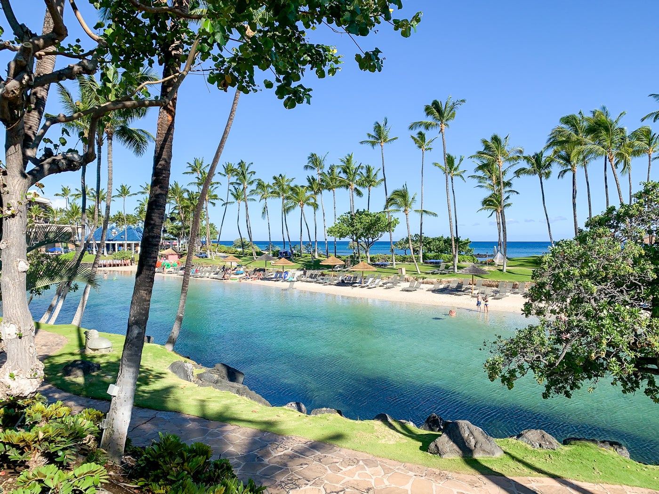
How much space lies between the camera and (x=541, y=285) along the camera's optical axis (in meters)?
6.67

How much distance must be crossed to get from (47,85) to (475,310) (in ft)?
71.5

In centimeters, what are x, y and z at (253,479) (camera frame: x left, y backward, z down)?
(101, -504, 312)

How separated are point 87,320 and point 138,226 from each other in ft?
203

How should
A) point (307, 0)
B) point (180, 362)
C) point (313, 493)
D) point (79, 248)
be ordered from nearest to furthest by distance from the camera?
point (307, 0), point (313, 493), point (180, 362), point (79, 248)

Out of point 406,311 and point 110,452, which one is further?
point 406,311

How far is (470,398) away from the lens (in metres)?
10.9

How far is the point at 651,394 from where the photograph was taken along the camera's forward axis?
6.33 meters

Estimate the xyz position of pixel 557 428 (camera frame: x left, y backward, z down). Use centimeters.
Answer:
(-566, -934, 451)

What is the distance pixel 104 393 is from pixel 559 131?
3668cm

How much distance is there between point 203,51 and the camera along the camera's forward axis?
12.3ft

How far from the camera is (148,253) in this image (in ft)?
15.8

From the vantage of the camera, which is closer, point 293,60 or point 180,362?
point 293,60

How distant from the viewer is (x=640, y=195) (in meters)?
6.54

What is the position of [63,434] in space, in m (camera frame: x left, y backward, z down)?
(2.90, -4.09, 2.04)

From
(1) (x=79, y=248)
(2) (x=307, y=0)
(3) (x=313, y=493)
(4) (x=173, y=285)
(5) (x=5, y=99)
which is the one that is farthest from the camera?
(4) (x=173, y=285)

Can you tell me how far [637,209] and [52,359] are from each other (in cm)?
1349

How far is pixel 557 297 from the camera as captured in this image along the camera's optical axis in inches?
251

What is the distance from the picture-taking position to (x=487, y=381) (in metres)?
12.3

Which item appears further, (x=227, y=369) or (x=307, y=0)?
(x=227, y=369)

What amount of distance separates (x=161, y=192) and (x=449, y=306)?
2136 cm

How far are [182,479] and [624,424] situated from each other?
35.9ft

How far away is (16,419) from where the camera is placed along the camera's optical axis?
4395 millimetres
